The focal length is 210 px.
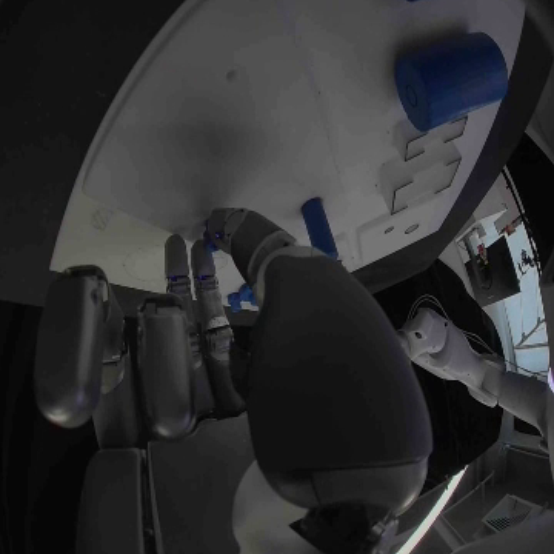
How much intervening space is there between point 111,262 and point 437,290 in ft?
5.719

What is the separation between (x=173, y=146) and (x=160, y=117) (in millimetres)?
13

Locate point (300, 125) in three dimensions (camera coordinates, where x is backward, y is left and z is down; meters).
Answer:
(-0.090, -0.012, -0.057)

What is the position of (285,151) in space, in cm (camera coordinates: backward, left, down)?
(-10.0, -0.5, -5.2)

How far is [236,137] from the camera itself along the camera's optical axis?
84 mm

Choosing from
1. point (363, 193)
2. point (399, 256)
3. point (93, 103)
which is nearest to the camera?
point (93, 103)

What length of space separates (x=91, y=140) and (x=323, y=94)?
0.387 ft

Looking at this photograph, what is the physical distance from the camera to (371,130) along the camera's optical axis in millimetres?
117

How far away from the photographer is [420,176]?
0.461 ft

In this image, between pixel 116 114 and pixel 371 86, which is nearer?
pixel 116 114

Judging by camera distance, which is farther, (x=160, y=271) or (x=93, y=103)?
(x=160, y=271)

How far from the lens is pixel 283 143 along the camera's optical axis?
0.096m

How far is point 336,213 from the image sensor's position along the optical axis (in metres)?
0.167

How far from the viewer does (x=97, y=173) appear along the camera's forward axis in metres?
0.065

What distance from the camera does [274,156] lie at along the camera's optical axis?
3.96 inches

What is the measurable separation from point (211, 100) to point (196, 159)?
2.5cm

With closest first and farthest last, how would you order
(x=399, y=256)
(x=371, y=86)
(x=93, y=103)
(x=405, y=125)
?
(x=93, y=103)
(x=371, y=86)
(x=405, y=125)
(x=399, y=256)

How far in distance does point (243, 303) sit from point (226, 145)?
0.302 metres

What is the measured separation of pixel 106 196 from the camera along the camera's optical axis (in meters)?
0.077

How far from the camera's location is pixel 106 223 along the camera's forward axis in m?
0.106

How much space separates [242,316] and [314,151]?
0.371m

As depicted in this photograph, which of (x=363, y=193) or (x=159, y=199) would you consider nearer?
(x=159, y=199)

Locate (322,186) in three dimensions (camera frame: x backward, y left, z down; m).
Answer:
(-0.134, -0.031, -0.048)
